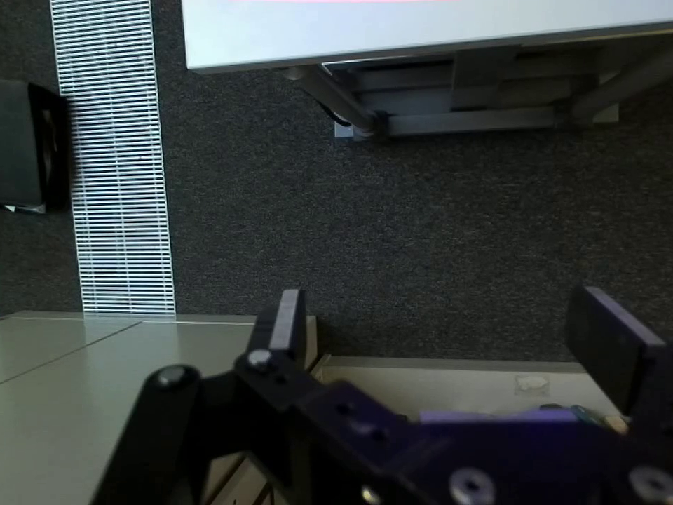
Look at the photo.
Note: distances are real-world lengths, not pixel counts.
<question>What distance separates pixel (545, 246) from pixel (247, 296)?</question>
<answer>773 mm</answer>
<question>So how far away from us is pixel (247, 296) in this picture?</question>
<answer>1315 mm</answer>
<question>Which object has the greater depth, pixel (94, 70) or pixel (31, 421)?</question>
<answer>pixel (94, 70)</answer>
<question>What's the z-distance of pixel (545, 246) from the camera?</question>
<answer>1139 mm</answer>
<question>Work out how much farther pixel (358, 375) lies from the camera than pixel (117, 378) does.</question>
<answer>314 mm</answer>
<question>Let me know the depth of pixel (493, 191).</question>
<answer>1147 mm</answer>
